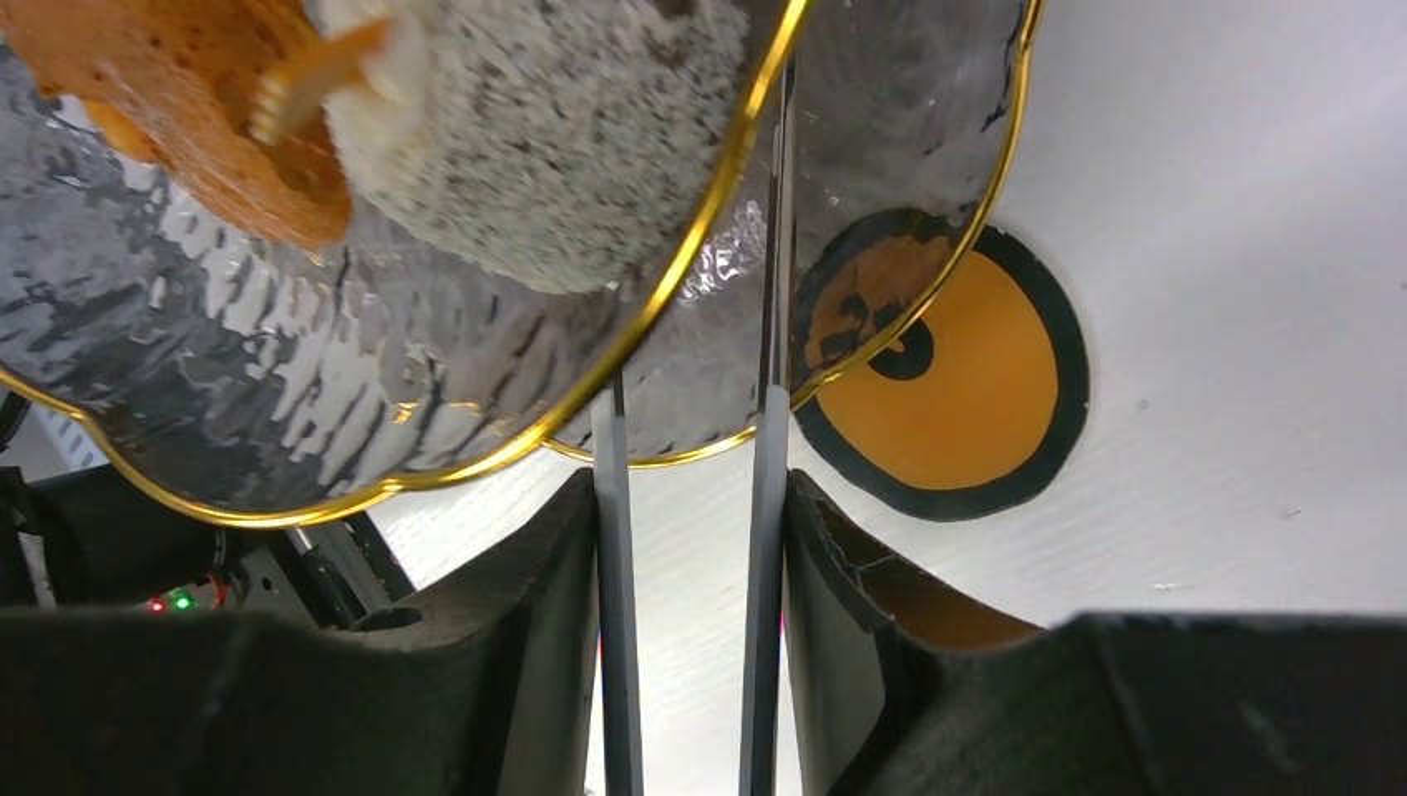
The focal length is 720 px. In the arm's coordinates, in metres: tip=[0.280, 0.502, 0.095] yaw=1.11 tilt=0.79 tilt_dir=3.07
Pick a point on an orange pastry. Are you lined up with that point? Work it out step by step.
Orange pastry: pixel (163, 62)
Where the gripper would land, going straight down: (787, 412)
Gap right in the image ≈ -0.069 m
Gap up in the image ≈ 0.076 m
Image right, in the arm's axes = (cos(yaw), sin(yaw)) = (cos(1.11), sin(1.11)) = (0.445, 0.896)
Image up, in the arm's axes = (-sin(yaw), cos(yaw)) = (-0.896, 0.445)
Move = gap right · image right + gap up · image up = -0.069 · (0.445, 0.896) + 0.076 · (-0.896, 0.445) = (-0.099, -0.028) m
New position = tip + move = (0.280, 0.502) + (-0.099, -0.028) = (0.181, 0.474) m
Length of the move = √((-0.099)² + (-0.028)²) = 0.103 m
Lined up (within 0.02 m)? 0.103 ≥ 0.02, so no
